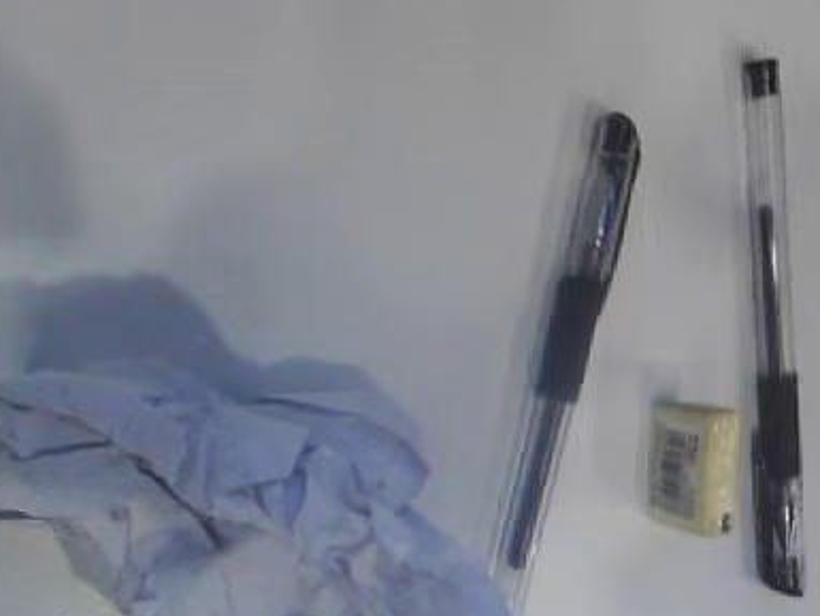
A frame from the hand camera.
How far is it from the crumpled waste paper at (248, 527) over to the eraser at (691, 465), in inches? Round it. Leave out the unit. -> 5
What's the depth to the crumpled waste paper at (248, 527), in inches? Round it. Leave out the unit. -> 7
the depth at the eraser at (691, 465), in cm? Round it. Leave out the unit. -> 27
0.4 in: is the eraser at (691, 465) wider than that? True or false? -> true
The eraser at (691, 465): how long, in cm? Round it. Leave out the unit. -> 3
